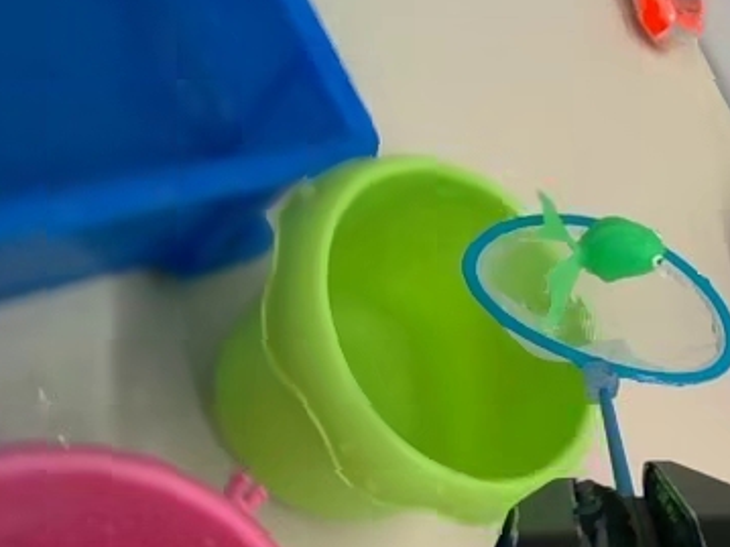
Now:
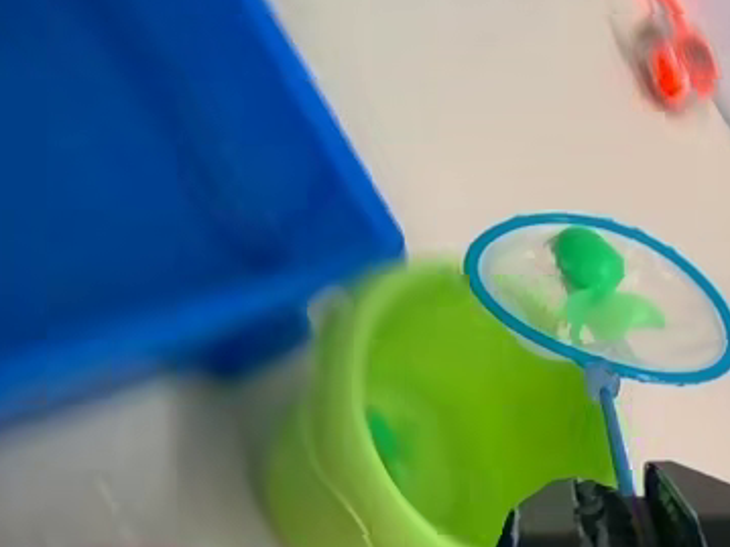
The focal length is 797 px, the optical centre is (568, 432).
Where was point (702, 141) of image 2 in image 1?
[680, 75]
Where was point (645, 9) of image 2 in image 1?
out of view
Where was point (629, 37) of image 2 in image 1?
out of view
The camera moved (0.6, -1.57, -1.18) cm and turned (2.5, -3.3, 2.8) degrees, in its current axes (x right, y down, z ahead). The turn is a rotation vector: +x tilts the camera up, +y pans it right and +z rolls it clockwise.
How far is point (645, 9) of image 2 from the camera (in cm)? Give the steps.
Same point in image 1: out of view, so can't triangulate
Depth by eye ≈ 60.1 cm
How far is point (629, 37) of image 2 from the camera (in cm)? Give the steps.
Same point in image 1: out of view, so can't triangulate
Depth by eye ≈ 57.5 cm
